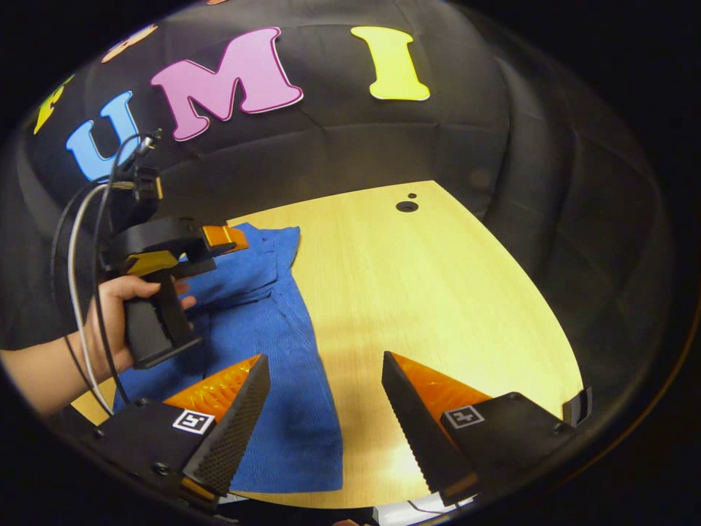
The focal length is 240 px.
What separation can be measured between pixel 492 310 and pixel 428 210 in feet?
1.025

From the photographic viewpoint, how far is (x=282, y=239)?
1.587 ft

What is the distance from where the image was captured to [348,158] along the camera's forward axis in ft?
1.830

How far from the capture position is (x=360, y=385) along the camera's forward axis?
0.842 ft

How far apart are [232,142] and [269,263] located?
0.374 m

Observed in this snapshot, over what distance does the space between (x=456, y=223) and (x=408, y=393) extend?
0.465m

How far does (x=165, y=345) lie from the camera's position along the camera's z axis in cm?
15.0

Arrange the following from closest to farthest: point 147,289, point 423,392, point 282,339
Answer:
point 423,392 → point 147,289 → point 282,339

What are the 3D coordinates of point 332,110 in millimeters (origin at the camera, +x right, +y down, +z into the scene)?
(-28, -406, 441)

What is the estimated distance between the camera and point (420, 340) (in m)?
0.295

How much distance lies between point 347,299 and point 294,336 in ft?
0.349

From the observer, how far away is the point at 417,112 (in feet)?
1.503

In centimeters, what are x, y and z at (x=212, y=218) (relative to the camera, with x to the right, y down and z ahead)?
(-43.0, -16.6, 63.6)

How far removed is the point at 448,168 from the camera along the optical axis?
60.7 cm

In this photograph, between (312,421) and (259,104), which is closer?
(312,421)

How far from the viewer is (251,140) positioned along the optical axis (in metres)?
0.471

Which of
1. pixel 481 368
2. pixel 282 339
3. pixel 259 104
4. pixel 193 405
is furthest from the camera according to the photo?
pixel 259 104

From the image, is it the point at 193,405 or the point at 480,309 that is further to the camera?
the point at 480,309

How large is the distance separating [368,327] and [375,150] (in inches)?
19.42

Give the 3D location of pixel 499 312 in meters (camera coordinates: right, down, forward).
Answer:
(0.233, 0.083, 0.304)

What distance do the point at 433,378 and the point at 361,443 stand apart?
0.624 feet

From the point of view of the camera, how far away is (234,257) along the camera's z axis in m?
0.473

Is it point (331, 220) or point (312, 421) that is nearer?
point (312, 421)
